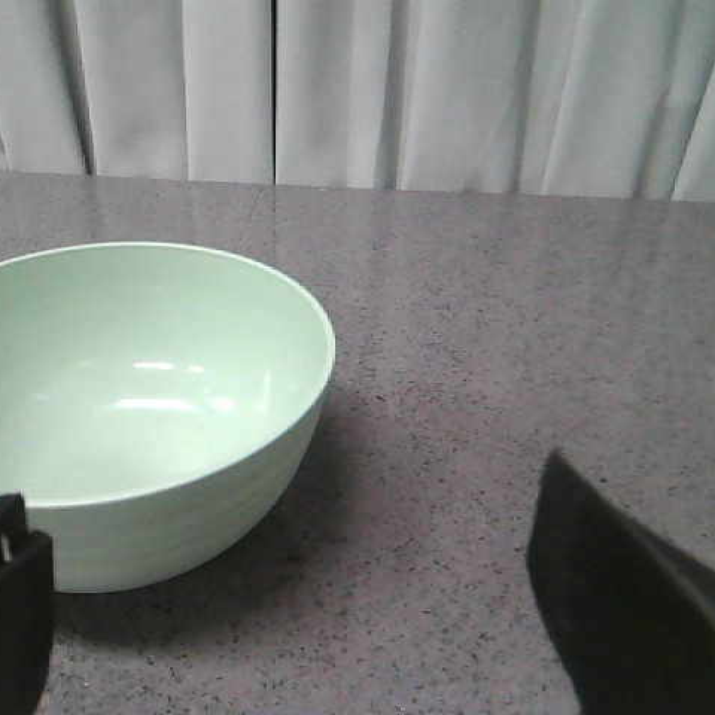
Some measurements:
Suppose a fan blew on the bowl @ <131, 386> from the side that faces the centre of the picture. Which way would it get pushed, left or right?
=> left
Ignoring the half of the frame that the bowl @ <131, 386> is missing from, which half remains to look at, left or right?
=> left
